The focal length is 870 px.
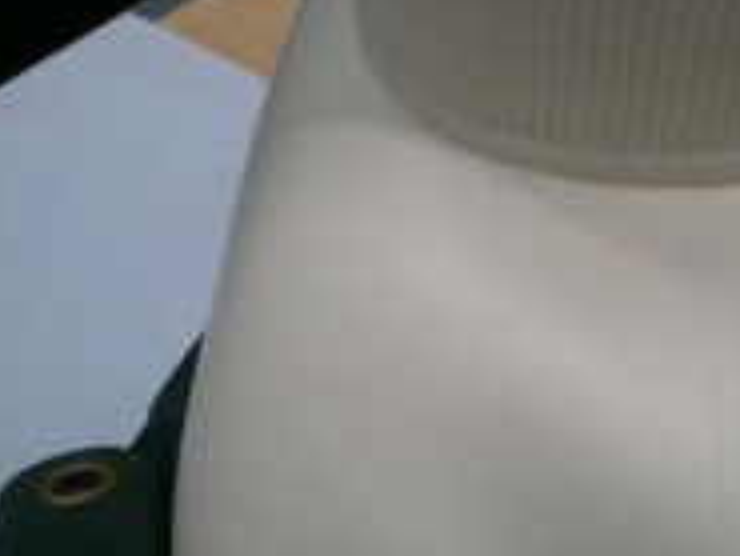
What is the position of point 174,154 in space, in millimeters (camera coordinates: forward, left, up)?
(383, 82, 53)

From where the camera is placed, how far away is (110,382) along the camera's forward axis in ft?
1.017

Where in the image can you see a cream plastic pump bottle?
[678,450]

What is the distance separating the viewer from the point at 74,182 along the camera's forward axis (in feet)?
1.241

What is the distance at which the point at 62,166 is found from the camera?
38.7 cm

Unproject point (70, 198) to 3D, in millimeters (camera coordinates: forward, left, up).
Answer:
(372, 120, 33)

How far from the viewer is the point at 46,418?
304 millimetres

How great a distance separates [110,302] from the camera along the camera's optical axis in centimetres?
33.3

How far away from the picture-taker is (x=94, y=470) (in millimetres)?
84

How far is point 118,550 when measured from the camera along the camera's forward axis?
73 millimetres

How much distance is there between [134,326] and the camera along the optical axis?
32.4cm
